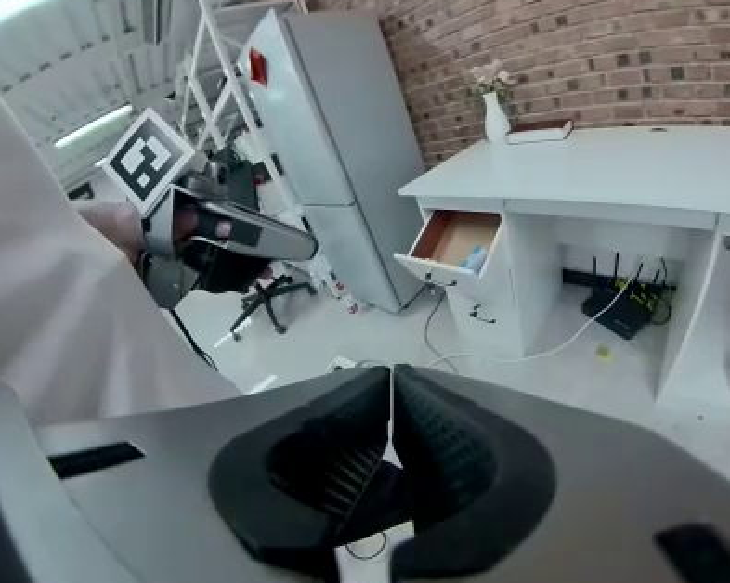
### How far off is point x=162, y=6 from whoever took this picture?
139.1 cm

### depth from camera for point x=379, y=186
136.0 cm

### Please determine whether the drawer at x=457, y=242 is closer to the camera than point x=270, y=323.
yes

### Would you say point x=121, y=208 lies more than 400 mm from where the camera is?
no

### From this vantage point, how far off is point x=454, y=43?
94.6 cm

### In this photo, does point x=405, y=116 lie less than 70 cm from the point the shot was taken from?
no

